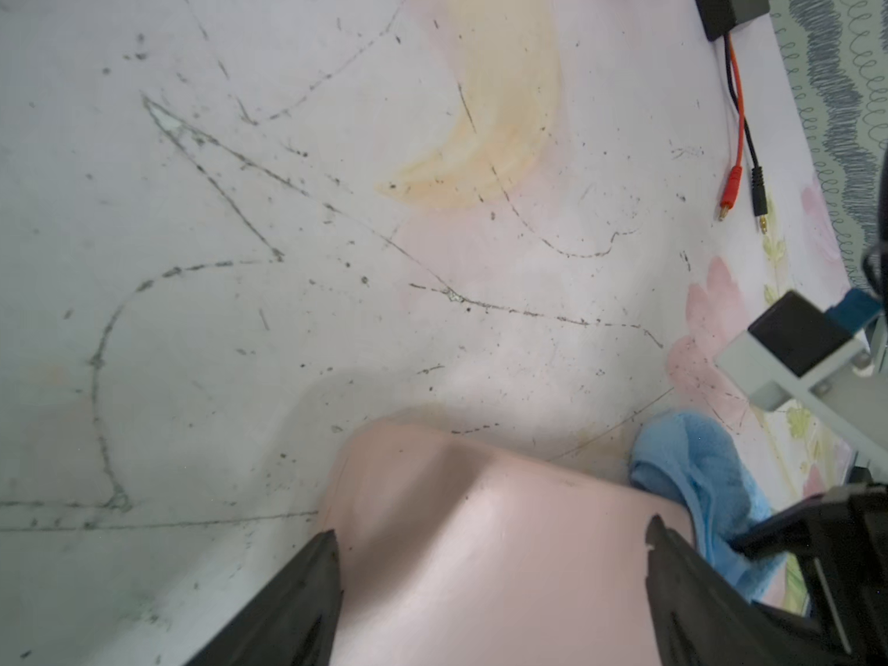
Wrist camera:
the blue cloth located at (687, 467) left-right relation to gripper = right
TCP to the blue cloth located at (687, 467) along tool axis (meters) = 0.081
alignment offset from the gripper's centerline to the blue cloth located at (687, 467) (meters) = right 0.094 and down 0.053
